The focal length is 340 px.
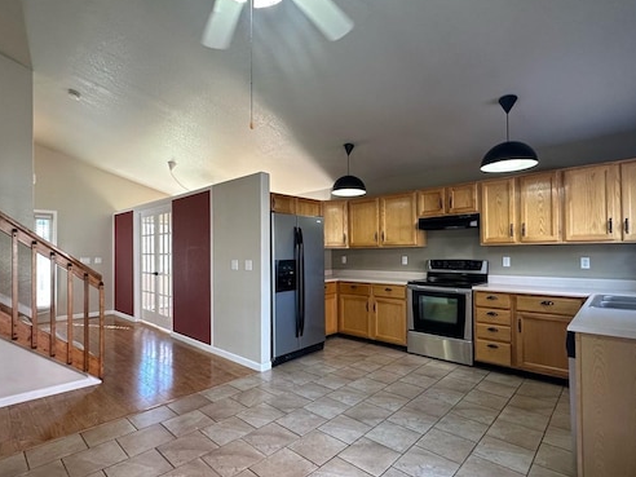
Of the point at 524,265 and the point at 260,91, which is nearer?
the point at 260,91

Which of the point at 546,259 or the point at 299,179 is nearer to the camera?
the point at 546,259

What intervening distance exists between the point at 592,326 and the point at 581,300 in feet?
5.64

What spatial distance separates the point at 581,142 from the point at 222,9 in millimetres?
3827

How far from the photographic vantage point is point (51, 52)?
11.1 ft

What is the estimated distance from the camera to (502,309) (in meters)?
3.71

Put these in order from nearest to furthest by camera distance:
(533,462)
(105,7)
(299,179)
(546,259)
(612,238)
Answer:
(533,462) → (105,7) → (612,238) → (546,259) → (299,179)

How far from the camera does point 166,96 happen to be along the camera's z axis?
3818mm

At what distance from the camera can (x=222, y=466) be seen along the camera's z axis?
1.98 m

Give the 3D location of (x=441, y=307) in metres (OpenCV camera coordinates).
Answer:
(1.50, 0.85, 4.14)

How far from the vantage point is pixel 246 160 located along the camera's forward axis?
206 inches

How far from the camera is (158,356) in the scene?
4.12 m

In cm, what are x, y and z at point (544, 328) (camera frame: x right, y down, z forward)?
(226, 91, 343)

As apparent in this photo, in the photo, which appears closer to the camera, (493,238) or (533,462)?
(533,462)

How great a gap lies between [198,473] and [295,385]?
4.70ft

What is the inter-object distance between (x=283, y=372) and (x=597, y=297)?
299 cm

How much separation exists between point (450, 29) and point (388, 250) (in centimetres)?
332

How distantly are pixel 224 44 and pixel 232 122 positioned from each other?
1.29 metres

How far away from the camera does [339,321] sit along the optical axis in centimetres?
515

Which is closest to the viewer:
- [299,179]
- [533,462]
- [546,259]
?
[533,462]

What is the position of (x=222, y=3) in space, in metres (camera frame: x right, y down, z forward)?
(-0.69, -1.69, 2.45)

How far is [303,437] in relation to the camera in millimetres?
2323

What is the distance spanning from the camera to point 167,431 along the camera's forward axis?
2.37 m
